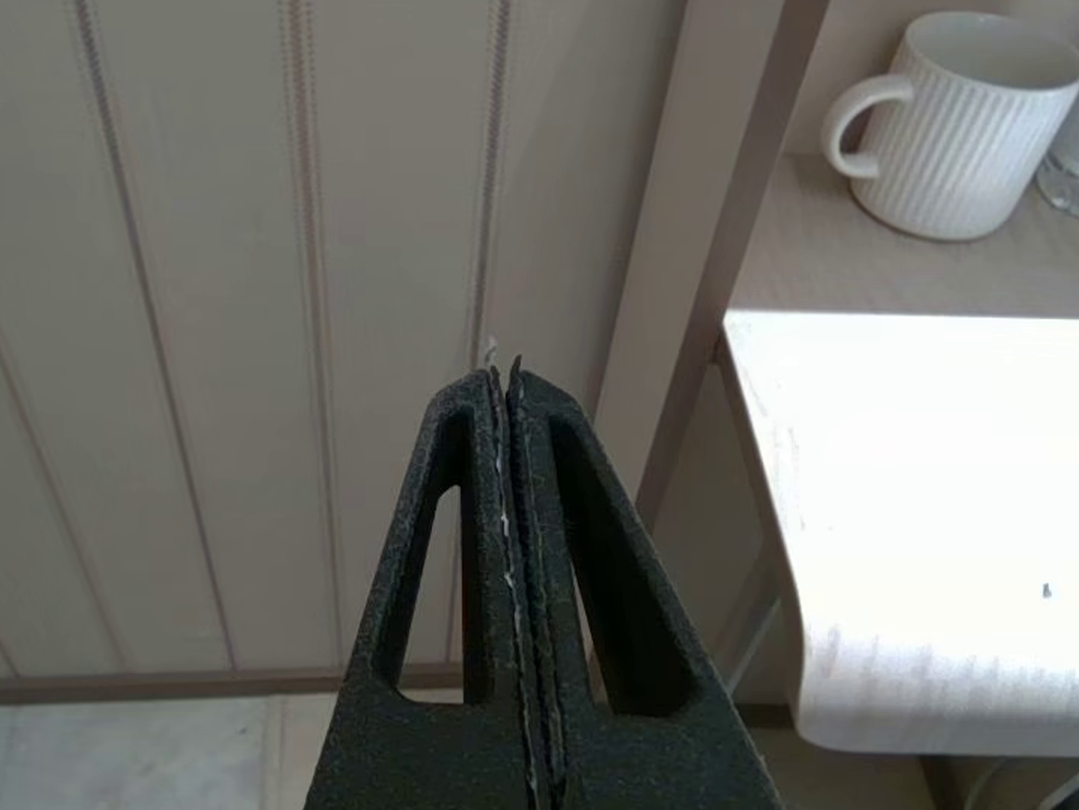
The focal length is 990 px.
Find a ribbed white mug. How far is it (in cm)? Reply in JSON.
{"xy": [972, 97], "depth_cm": 50.4}
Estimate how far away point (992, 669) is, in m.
0.40
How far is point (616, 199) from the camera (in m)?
0.69
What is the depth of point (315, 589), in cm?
105.8
